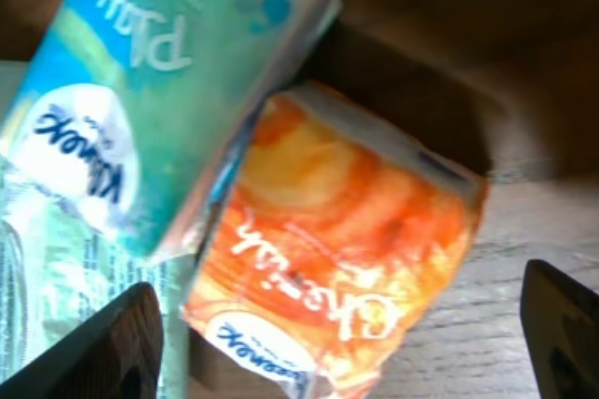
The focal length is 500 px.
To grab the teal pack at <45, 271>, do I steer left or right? left
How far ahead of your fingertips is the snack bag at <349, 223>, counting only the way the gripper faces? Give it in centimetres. 1.5 cm ahead.
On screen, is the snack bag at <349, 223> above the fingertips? Yes.
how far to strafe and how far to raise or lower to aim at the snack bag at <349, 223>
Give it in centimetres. Translate 0.5 cm to the right and 1.0 cm up.
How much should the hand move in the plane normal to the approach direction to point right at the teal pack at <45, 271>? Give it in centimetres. The alignment correction needed for the teal pack at <45, 271> in the tool frame is 7.8 cm to the left and 2.2 cm down.
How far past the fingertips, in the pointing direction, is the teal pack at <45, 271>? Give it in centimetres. Approximately 3.8 cm.
